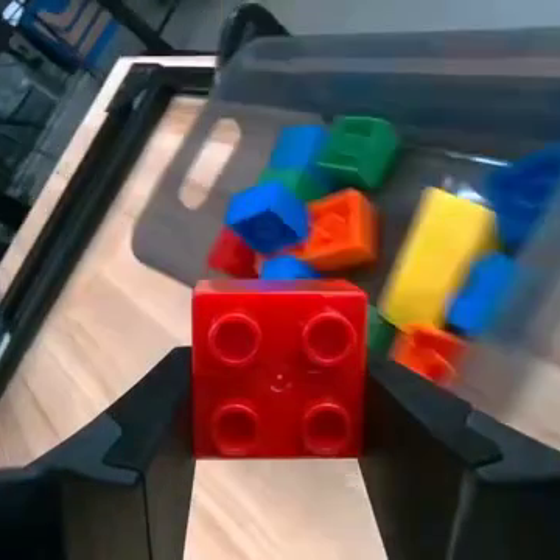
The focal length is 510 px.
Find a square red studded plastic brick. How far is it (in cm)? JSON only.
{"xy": [279, 369], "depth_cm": 9.0}
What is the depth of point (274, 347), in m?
0.089
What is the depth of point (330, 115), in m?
0.304
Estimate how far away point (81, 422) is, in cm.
39.7
